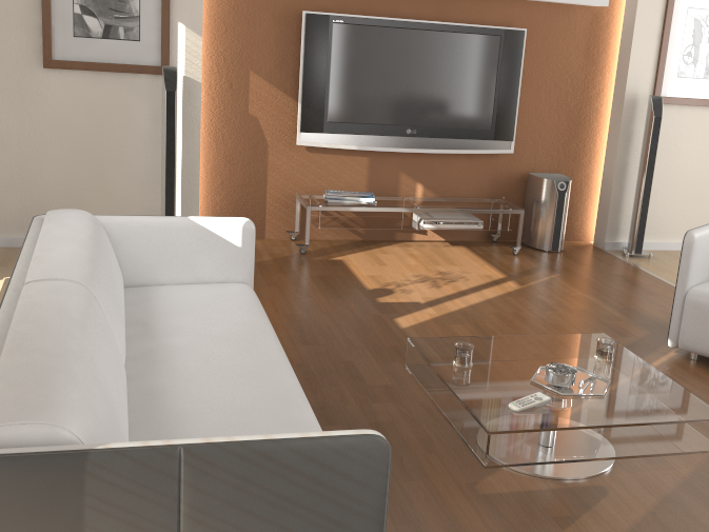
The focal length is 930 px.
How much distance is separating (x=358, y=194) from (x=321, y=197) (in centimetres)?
25

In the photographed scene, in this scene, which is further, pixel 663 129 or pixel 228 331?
pixel 663 129

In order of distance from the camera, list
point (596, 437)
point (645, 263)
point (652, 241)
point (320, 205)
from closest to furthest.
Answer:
1. point (596, 437)
2. point (320, 205)
3. point (645, 263)
4. point (652, 241)

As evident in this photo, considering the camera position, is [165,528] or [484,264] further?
[484,264]

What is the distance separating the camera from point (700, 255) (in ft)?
15.0

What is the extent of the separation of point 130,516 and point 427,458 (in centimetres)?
164

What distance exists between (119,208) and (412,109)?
208 cm

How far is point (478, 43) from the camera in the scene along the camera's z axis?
648cm

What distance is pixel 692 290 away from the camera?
454 cm

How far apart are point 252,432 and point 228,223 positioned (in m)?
1.57

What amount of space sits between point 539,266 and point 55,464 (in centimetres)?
483

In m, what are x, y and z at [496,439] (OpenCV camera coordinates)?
(0.49, 0.60, 3.19)

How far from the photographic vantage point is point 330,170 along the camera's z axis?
6566mm

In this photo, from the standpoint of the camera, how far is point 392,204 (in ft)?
20.7

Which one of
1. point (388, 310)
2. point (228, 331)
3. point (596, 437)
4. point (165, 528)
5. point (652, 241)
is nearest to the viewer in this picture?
point (165, 528)

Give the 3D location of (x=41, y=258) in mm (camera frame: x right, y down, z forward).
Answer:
(-1022, -24, 3120)

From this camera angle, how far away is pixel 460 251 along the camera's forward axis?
21.7 ft

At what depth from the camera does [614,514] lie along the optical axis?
309cm

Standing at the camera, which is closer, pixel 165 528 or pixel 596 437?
pixel 165 528

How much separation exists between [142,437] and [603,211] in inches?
200

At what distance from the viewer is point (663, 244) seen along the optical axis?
7056 mm

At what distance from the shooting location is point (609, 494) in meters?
3.22

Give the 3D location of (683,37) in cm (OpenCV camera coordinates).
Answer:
(237, -165, 665)
